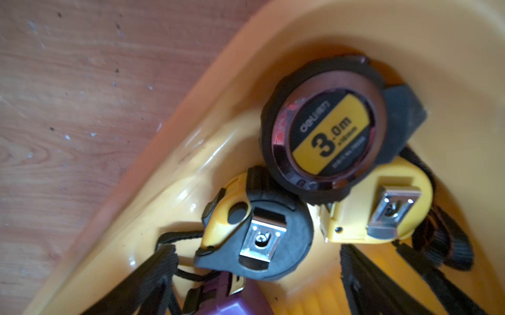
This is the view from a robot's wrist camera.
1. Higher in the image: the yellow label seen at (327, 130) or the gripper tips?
The yellow label seen at (327, 130).
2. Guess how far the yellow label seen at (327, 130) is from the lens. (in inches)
Approx. 2.9 in.
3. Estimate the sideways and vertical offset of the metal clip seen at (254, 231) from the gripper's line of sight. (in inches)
0.0 in to the right, then 0.5 in up.
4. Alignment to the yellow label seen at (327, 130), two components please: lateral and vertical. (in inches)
1.2 in to the right, then 2.5 in up.
